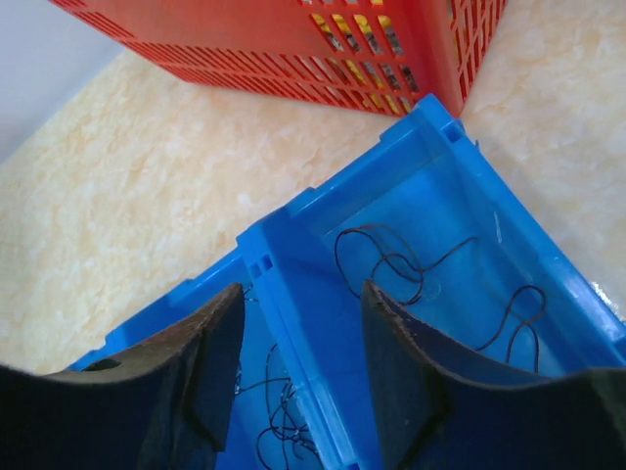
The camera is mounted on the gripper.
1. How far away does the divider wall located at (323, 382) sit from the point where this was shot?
about 21.9 cm
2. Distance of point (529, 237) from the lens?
about 18.6 cm
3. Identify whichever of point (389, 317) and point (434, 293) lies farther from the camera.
point (434, 293)
